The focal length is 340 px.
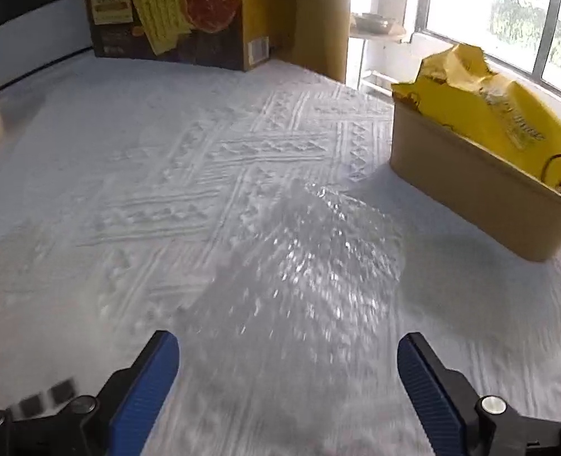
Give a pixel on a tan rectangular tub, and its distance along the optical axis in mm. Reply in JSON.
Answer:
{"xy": [477, 181], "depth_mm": 186}

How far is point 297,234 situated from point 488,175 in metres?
0.123

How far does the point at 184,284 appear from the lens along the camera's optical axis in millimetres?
172

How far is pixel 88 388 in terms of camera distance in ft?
0.420

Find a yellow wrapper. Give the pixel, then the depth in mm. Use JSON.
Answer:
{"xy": [499, 114], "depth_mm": 181}

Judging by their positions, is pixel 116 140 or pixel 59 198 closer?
pixel 59 198

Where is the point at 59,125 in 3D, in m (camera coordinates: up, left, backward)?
(0.117, 0.246, -0.312)

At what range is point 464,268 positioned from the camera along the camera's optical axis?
0.179 meters

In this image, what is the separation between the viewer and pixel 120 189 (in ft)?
0.747

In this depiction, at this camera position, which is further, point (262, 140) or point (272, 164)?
point (262, 140)

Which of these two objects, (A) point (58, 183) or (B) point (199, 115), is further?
(B) point (199, 115)

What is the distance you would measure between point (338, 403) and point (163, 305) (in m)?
0.097

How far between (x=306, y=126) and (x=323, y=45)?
0.193m

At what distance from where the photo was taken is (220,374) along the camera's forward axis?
0.138m

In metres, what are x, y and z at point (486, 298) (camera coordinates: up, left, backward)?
(-0.038, -0.115, -0.164)

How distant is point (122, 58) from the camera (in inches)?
18.20

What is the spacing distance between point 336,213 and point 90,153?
0.716ft

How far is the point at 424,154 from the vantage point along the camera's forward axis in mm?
210

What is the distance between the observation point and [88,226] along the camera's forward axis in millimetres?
202
